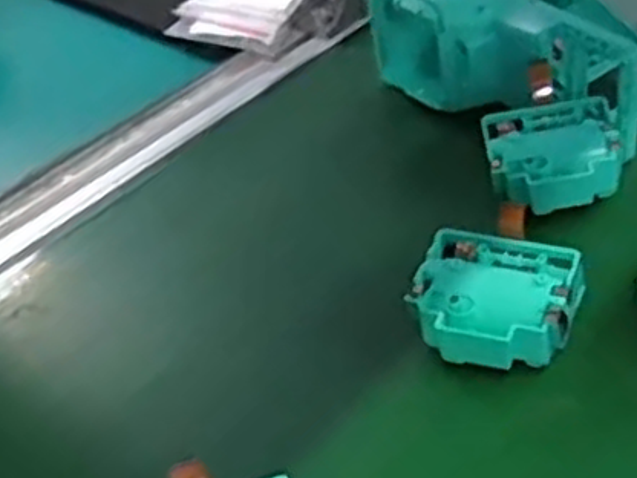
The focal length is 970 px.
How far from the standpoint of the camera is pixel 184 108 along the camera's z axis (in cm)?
68.7

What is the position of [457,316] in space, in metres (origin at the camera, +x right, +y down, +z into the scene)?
(0.065, 0.036, 0.449)

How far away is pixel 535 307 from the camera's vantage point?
44.2cm

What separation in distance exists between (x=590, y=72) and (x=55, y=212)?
336 millimetres

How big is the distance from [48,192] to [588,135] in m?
0.326

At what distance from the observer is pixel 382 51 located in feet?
2.164

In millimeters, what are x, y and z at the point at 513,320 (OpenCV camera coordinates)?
(90, 38, 440)

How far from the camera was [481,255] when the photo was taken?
47.9 cm

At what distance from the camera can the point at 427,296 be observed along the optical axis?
0.459m

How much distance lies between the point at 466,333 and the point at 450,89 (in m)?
0.222

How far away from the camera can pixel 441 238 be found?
19.26 inches

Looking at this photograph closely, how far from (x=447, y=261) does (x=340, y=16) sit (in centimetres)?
31.5

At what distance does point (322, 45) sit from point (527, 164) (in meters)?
0.246

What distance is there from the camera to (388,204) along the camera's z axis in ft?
2.167

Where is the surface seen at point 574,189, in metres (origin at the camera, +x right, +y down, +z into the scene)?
(0.139, -0.028, 0.515)

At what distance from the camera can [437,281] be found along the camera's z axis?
0.465 m

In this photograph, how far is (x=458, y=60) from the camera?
59.9 cm
